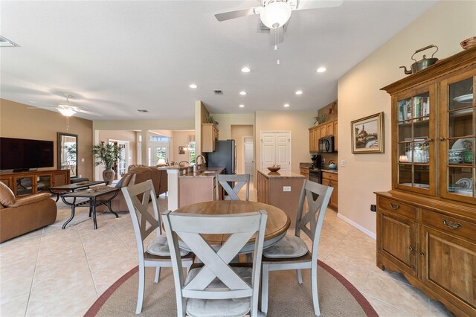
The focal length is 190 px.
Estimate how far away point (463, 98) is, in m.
1.41
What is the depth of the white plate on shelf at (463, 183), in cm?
142.9
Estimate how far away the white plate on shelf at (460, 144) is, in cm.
145.0
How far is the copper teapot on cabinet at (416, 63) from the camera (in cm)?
169.9
